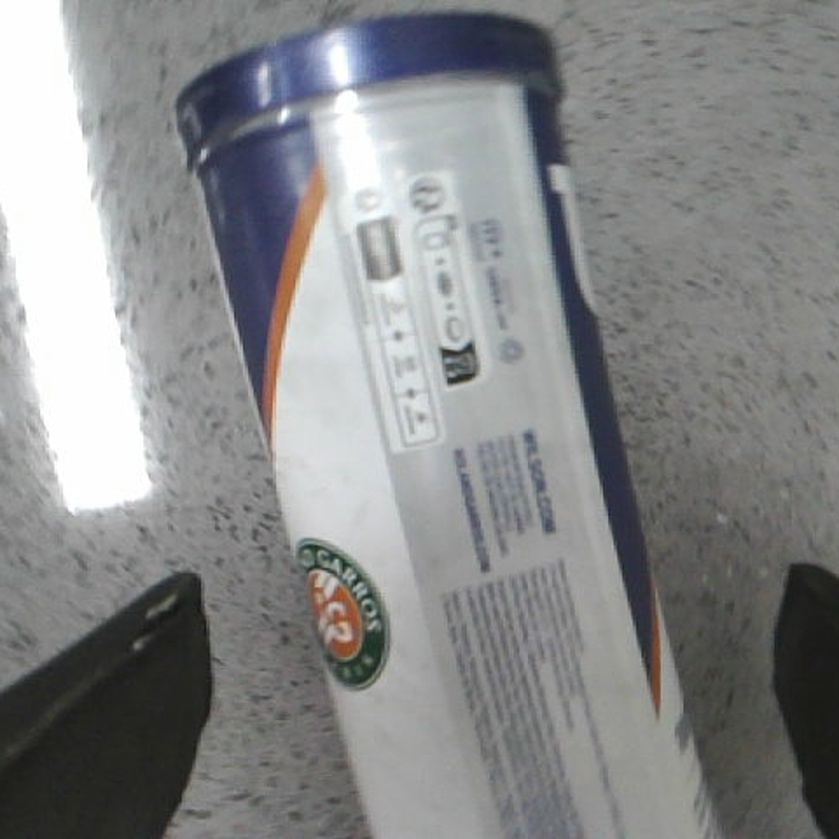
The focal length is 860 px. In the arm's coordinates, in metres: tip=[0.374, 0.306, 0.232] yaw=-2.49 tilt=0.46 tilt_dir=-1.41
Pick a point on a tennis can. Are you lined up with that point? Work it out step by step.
Tennis can: pixel (378, 158)
Going straight down, the gripper lands at: (516, 635)
Gap right in the picture ≈ -0.019 m
Gap up in the picture ≈ 0.061 m
Picture right, in the arm's axes = (cos(yaw), sin(yaw)) = (cos(-2.49), sin(-2.49)) = (-0.795, -0.606)
Picture up, in the arm's axes = (-sin(yaw), cos(yaw)) = (0.606, -0.795)
Move = gap right × picture right + gap up × picture up = -0.019 × (-0.795, -0.606) + 0.061 × (0.606, -0.795) = (0.052, -0.037) m
Target = tip + move = (0.374, 0.306) + (0.052, -0.037) = (0.426, 0.269) m
Distance to move = √(0.052² + (-0.037)²) = 0.064 m
Lined up (within 0.02 m)? 0.064 ≥ 0.02, so no
